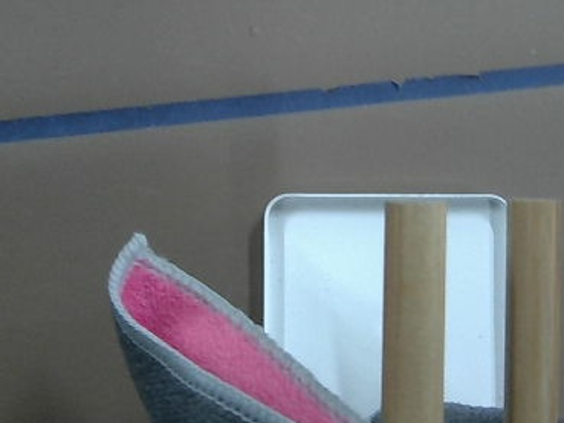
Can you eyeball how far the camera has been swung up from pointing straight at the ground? ~2°.
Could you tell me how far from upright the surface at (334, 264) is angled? ~89°.
